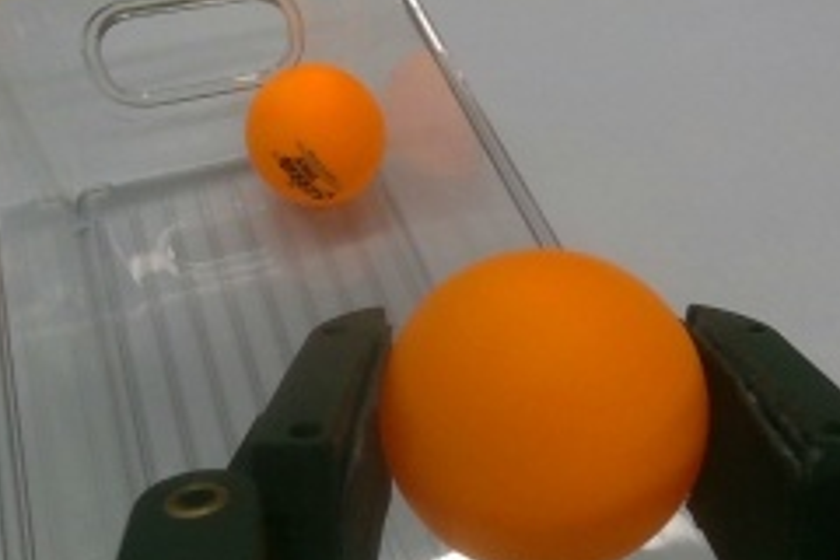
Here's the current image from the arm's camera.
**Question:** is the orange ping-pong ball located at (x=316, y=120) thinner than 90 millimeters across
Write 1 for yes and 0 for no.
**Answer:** 1

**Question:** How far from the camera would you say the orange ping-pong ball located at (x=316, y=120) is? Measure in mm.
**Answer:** 203 millimeters

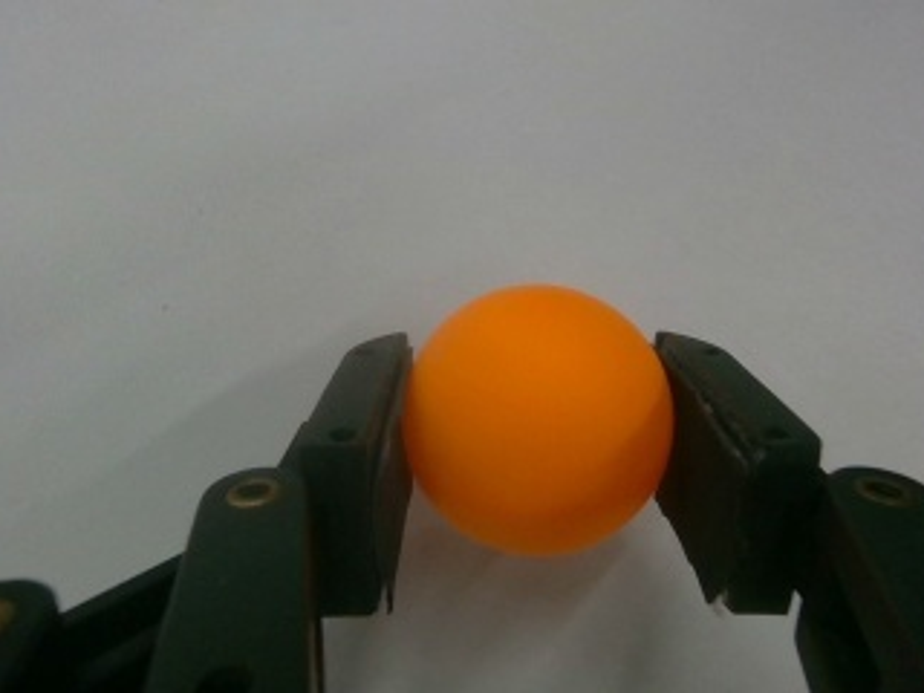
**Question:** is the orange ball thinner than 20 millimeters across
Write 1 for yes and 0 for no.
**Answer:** 0

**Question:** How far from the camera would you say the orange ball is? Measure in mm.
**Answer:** 67 millimeters

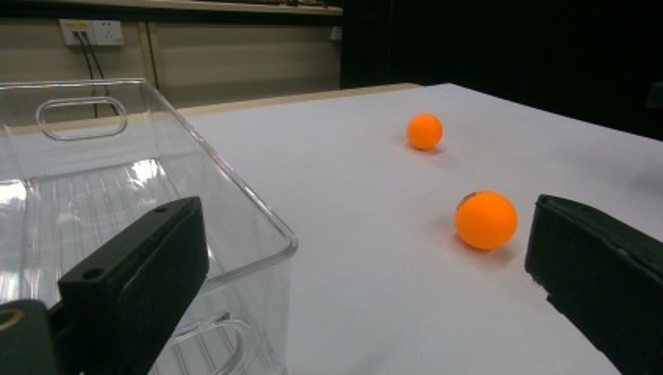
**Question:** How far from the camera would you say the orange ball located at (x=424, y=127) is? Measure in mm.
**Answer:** 370 millimeters

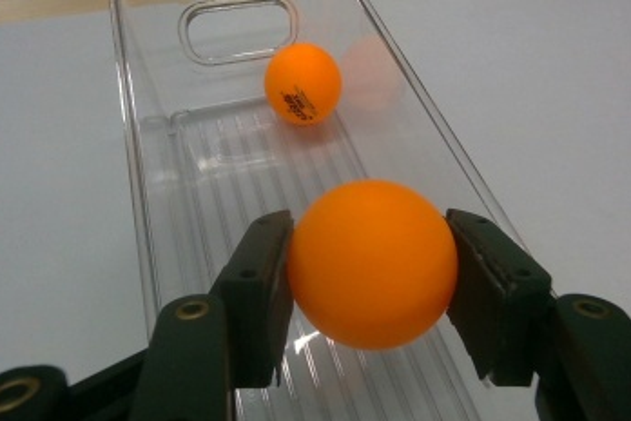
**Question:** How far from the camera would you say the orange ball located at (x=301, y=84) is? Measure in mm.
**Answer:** 187 millimeters

